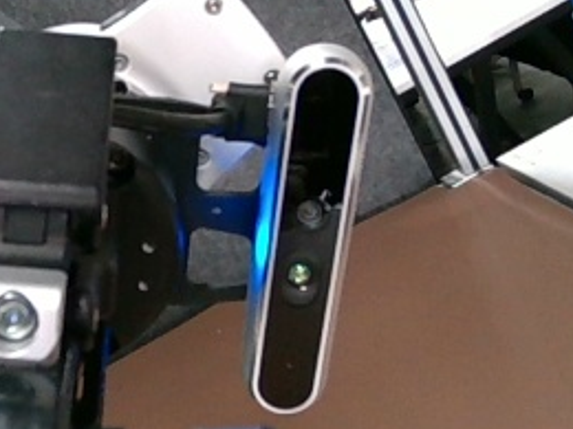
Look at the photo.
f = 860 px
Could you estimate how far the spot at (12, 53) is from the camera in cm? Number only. 17.8
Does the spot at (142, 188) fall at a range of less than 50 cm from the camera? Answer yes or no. Yes
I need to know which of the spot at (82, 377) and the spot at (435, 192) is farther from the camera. spot at (435, 192)
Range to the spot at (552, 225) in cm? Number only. 112.7
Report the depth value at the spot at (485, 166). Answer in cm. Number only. 135.8
